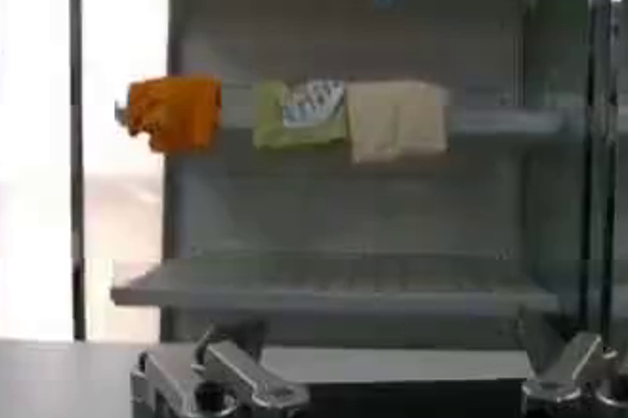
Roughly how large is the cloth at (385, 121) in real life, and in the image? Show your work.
True size ≈ 18.3 cm
Endpoints: (350, 123), (444, 119)
Size in pixels = √((444 − 350)² + (123 − 119)²) = 94 px
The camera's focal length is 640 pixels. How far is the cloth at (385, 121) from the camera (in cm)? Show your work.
Distance from the camera = focal length × true size / size in pixels = 640 × 18.3 / 94 = 124.6 cm
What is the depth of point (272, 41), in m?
1.643
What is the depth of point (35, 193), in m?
1.907
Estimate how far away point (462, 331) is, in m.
1.607
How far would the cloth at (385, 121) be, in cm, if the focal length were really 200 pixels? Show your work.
Distance from the camera = focal length × true size / size in pixels = 200 × 18.3 / 94 = 38.9 cm
